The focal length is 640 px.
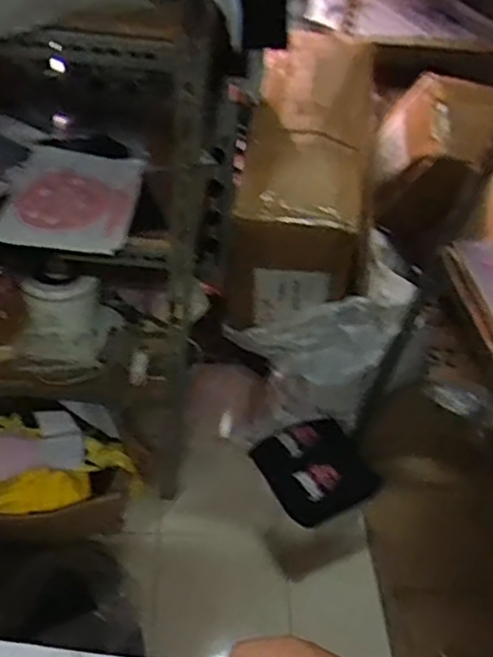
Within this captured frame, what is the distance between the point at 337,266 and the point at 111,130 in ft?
1.992

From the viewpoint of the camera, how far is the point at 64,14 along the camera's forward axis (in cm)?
88.2

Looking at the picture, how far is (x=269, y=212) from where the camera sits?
4.130ft

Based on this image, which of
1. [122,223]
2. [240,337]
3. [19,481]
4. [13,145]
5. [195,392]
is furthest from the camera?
[195,392]

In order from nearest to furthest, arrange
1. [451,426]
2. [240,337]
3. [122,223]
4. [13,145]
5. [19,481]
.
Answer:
[122,223] → [13,145] → [19,481] → [240,337] → [451,426]

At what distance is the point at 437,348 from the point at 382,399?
0.702ft

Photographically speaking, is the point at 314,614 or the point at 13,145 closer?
the point at 13,145

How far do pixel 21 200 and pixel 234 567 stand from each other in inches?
40.52

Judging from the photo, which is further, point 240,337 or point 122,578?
point 240,337

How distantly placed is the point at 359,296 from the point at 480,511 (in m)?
0.618

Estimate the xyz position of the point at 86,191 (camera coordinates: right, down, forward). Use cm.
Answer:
(-29.6, -25.4, 118.3)

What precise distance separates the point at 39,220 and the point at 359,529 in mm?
1046

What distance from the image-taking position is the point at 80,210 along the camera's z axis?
1.135m

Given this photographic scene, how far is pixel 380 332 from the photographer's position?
1.456m

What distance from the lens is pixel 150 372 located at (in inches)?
53.55

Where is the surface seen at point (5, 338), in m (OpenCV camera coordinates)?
(-0.521, 0.022, 1.360)

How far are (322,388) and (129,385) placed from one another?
0.483 m

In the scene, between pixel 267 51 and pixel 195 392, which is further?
pixel 195 392

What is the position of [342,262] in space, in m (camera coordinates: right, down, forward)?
(0.202, -0.138, 1.360)

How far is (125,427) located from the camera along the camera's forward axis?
157.3 centimetres

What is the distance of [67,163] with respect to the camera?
4.096 feet

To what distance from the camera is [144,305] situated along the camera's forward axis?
152.2 centimetres

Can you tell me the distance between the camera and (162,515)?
1.561 metres
